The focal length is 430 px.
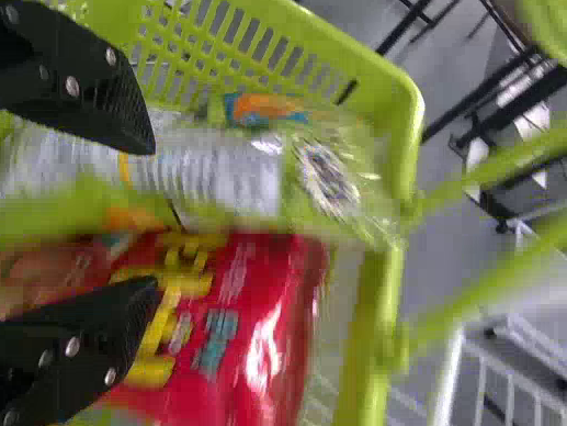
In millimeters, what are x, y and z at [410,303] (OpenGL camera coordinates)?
(444, -316, -1484)

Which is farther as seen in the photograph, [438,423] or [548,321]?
[548,321]

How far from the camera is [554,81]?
1.701 meters

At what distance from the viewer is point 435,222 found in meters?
1.719

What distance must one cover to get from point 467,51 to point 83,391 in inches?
105.50

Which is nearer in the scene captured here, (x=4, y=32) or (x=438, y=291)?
(x=4, y=32)

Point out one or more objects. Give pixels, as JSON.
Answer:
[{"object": "clear bag", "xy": [315, 167]}, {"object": "red bag", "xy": [244, 337]}]

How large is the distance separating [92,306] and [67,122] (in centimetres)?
5.8

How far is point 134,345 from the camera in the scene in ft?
0.498

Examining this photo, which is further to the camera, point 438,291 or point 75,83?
point 438,291

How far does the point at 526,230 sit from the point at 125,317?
1952mm

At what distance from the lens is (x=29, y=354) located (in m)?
0.113

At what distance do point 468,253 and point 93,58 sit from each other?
5.850 ft

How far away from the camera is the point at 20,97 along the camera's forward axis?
10.9 centimetres

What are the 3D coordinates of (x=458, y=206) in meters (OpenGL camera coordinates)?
(0.754, 0.026, -1.814)

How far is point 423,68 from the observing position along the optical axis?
6.990 ft

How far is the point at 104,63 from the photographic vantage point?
0.454 ft

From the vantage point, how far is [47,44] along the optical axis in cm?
11.5
